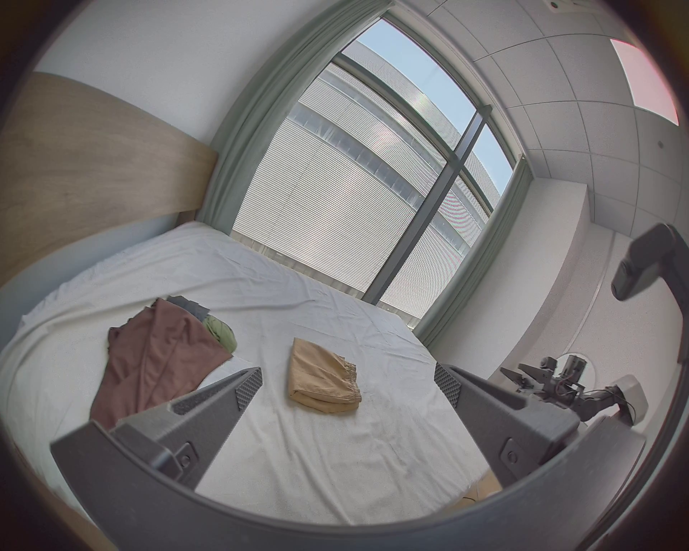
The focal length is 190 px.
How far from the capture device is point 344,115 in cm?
115.9

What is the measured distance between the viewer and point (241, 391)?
6.5 cm

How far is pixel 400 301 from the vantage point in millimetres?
1857

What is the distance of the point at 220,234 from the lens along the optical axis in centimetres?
109.1

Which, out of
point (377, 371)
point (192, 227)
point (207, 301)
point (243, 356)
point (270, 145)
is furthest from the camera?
point (270, 145)

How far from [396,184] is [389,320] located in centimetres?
118.7

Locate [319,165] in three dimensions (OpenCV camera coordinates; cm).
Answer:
(-18.4, -82.7, 126.1)

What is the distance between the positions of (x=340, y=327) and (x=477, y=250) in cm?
175.0

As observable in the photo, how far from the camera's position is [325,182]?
1.319 m

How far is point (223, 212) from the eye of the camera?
1.079 m

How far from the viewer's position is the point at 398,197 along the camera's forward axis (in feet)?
5.067

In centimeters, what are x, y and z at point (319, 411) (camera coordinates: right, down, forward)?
(-6.9, 38.6, 45.7)

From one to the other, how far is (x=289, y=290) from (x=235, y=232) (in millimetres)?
681

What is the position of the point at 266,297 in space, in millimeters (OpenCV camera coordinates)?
(-356, 97, 813)

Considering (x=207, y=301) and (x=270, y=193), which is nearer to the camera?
(x=207, y=301)

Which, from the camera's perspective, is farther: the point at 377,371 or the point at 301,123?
the point at 301,123

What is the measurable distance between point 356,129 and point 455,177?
3.335ft

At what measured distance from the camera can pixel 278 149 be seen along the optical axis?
113.3cm

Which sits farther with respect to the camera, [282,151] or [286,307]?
[282,151]

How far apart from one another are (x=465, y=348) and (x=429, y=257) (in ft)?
3.628

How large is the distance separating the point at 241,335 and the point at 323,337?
36.5cm

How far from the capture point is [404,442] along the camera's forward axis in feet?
1.534

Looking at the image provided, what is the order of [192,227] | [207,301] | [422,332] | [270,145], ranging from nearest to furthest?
[207,301]
[192,227]
[270,145]
[422,332]
